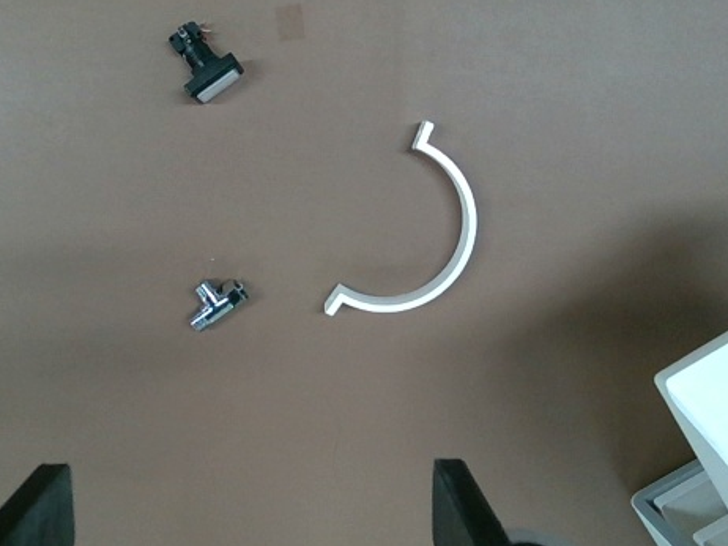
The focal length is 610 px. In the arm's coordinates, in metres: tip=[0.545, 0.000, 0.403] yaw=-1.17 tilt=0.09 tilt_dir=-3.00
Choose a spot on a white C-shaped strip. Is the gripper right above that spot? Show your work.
White C-shaped strip: pixel (435, 287)
Going straight down, the gripper lands at: (294, 233)
Error right in the image ≈ 0.128 m
Error up in the image ≈ -0.050 m
Image right, in the arm's axes = (cos(yaw), sin(yaw)) = (cos(-1.17), sin(-1.17)) = (0.390, -0.921)
Image up, in the arm's axes = (-sin(yaw), cos(yaw)) = (0.921, 0.390)
Move = error right * image right + error up * image up = 0.128 * (0.390, -0.921) + (-0.050) * (0.921, 0.390) = (0.004, -0.137) m
Goal = tip + move = (0.545, 0.000) + (0.004, -0.137) = (0.549, -0.137) m
Length of the move = sqrt(0.004^2 + (-0.137)^2) = 0.137 m
Lined up (within 0.02 m)? 0.137 >= 0.02, so no
